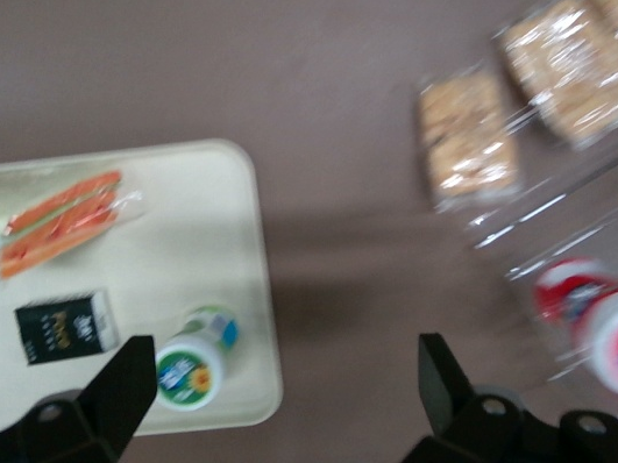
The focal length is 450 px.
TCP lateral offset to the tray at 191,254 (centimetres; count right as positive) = -10.9
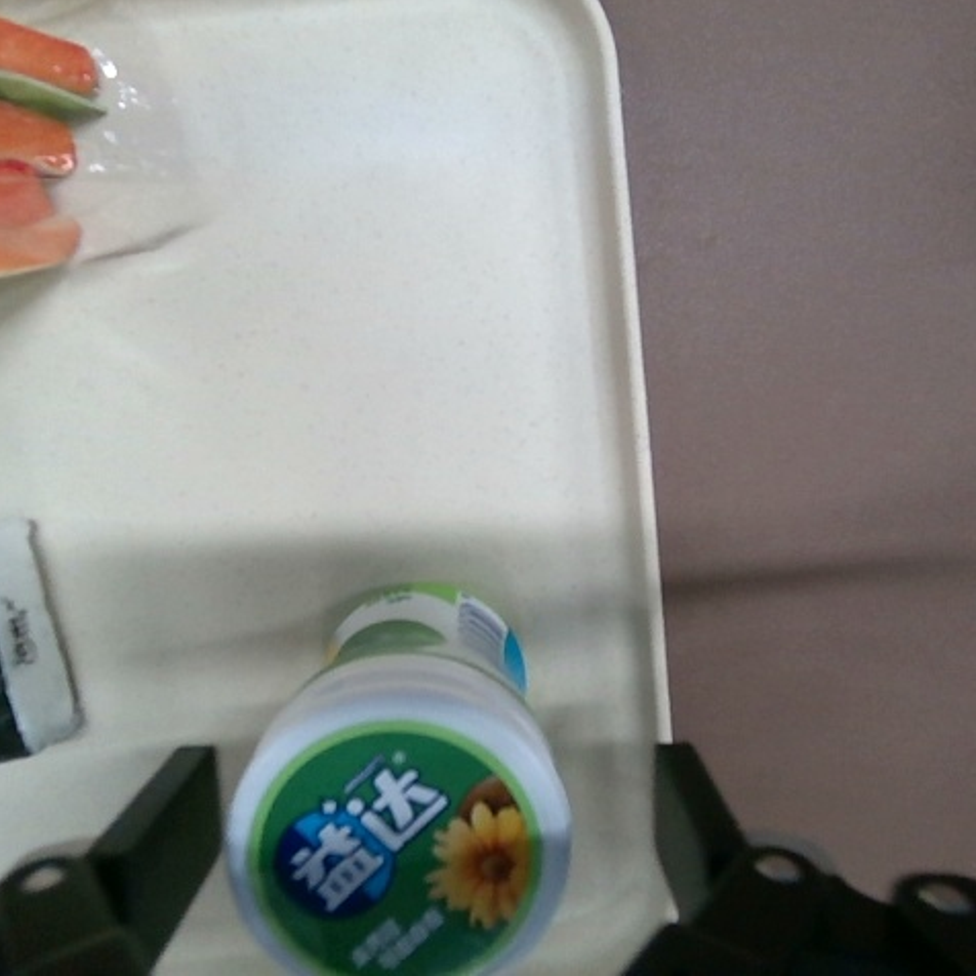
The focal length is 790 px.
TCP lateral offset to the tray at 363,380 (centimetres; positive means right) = -2.3
